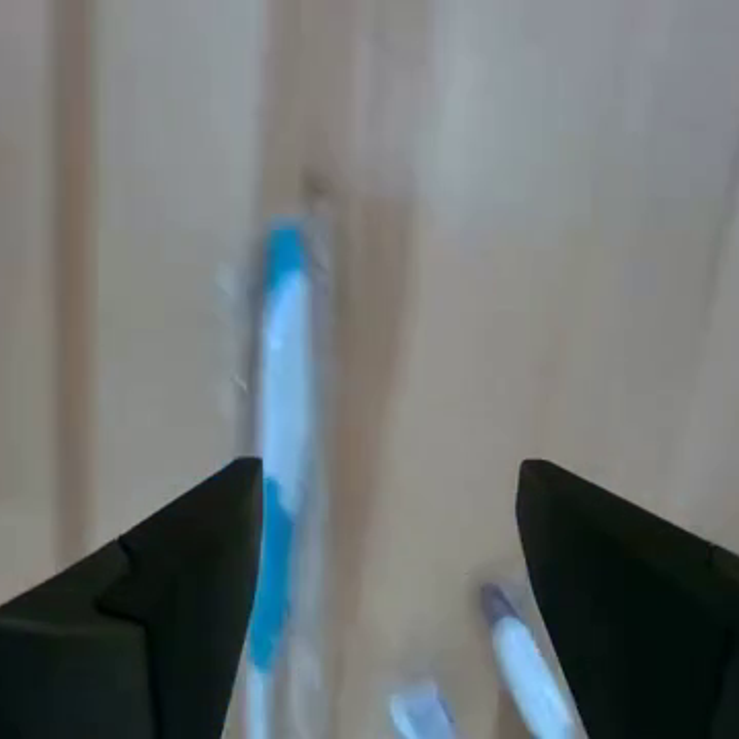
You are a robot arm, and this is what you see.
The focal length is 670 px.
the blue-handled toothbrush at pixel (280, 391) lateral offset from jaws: left: 2 cm
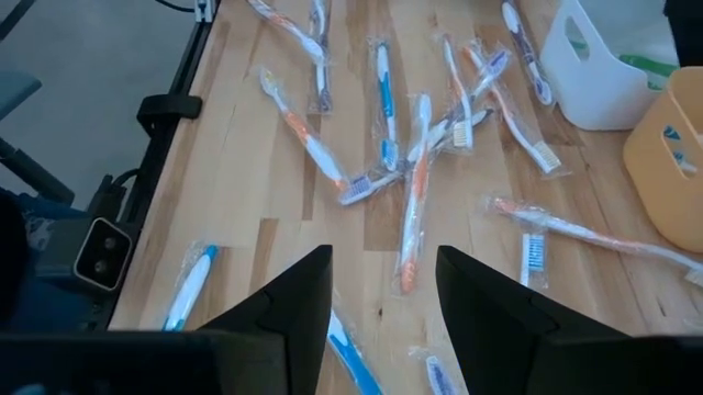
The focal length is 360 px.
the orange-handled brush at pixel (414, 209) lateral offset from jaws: right: 4 cm
